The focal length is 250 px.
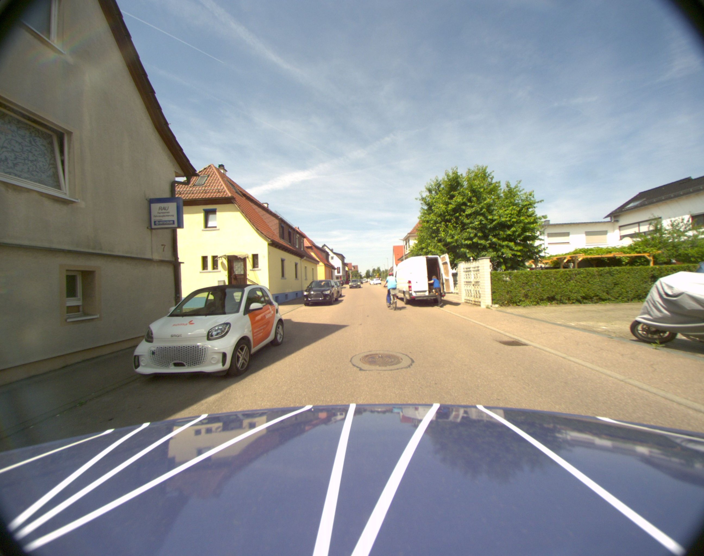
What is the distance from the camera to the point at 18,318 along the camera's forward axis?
12.8 ft

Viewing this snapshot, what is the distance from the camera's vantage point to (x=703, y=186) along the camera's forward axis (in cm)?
2033

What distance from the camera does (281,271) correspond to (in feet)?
54.8

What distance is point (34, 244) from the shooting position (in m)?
4.16

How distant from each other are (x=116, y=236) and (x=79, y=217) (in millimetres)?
757

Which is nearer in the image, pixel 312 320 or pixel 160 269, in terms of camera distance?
pixel 160 269

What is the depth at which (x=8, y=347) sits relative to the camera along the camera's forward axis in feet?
12.4

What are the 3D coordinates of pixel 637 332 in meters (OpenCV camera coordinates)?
(5.77, 1.06, 5.02)

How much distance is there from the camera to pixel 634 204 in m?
25.4

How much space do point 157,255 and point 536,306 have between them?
14.0 metres

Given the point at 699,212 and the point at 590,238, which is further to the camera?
the point at 590,238

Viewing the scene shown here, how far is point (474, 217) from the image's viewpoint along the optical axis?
13890 millimetres

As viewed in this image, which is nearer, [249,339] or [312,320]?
[249,339]

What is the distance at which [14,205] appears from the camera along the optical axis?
3.95m

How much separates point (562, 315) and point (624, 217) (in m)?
28.6

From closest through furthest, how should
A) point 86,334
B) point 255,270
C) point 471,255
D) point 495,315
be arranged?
point 86,334 → point 495,315 → point 471,255 → point 255,270

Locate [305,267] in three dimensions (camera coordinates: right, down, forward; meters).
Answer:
(-4.56, -1.28, 23.61)

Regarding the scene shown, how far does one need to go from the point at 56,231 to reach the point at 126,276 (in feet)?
4.81

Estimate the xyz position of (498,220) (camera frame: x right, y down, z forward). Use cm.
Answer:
(776, -324, 1323)

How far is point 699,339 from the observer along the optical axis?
413 centimetres

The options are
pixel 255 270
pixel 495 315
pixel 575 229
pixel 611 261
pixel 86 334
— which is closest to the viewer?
pixel 86 334

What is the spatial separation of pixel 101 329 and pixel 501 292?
13.1m

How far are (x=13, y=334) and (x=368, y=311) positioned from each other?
10266 millimetres
